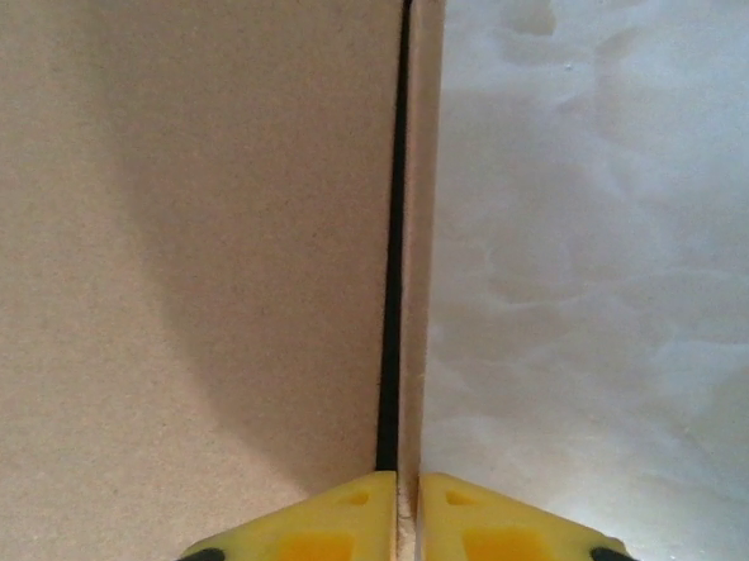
(1) Need depth of the box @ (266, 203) from the camera. Give it in cm.
Solution: 11.5 centimetres
(2) How far is the box displaced sideways from the gripper fingers (cm)?
Solution: left: 3.3 centimetres
(3) vertical offset, wrist-cam image, gripper line to the box
Give it in cm.
Solution: up: 4.4 centimetres
